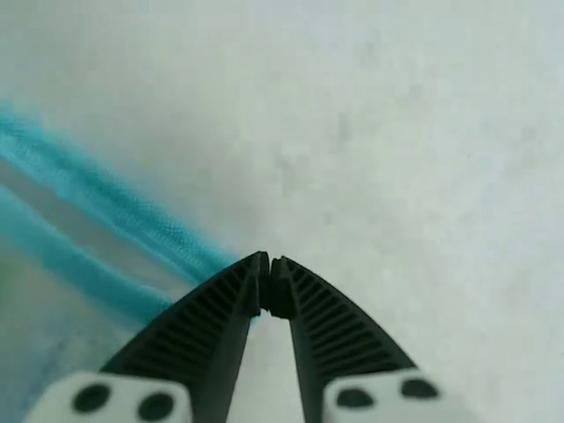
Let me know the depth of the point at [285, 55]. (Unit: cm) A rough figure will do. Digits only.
11

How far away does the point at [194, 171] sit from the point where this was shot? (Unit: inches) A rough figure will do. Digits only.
5

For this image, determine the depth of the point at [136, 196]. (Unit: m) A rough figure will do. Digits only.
0.13

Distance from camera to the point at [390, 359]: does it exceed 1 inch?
Yep

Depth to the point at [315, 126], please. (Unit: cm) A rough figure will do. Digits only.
12

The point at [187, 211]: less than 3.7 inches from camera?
Nope

